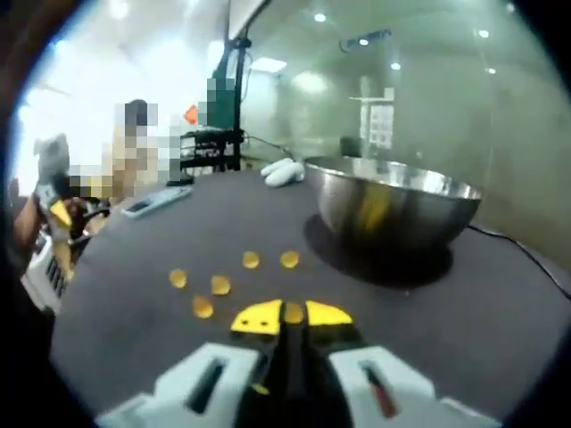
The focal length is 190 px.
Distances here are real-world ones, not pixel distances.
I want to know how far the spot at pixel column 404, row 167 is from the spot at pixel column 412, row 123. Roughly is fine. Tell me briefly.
roughly 29 cm

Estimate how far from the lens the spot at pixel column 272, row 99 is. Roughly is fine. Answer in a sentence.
That's 104 cm.

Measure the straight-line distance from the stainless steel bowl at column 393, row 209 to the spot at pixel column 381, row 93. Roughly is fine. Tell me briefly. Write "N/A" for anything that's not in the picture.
Best guess: 55 cm.

